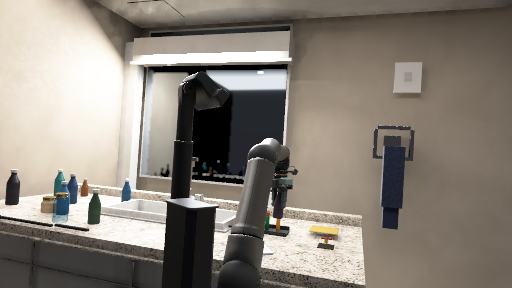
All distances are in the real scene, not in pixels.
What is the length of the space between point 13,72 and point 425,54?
3.388m

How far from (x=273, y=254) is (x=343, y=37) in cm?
243.3

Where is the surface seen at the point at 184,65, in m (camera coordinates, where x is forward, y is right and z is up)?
(3.537, -0.773, 0.849)

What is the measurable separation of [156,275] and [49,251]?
0.623 metres

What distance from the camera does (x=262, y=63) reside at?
3.252 m

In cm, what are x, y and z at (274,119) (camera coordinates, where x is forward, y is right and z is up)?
(323.2, 18.3, 24.2)

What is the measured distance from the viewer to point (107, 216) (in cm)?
189.6

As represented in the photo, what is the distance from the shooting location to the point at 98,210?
5.585ft

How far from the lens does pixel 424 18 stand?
2.947 metres

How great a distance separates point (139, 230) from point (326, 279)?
0.962 meters

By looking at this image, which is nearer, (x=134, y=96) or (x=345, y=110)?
(x=345, y=110)

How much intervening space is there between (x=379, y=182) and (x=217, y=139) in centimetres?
163.7

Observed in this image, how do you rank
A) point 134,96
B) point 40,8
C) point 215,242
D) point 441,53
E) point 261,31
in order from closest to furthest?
point 215,242 → point 40,8 → point 441,53 → point 261,31 → point 134,96

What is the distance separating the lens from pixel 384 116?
3018 mm

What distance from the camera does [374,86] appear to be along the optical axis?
3.052 metres

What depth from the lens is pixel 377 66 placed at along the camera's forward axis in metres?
3.051

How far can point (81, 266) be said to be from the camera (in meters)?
1.580

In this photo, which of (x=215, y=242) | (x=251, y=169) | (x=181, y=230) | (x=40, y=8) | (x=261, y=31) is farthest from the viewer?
(x=261, y=31)

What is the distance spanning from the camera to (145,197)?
2.498 metres

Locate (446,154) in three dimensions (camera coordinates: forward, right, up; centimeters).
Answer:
(285.8, 166.5, -9.2)

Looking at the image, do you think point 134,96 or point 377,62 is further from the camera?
point 134,96

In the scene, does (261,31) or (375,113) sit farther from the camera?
(261,31)

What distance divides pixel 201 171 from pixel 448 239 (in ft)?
7.822
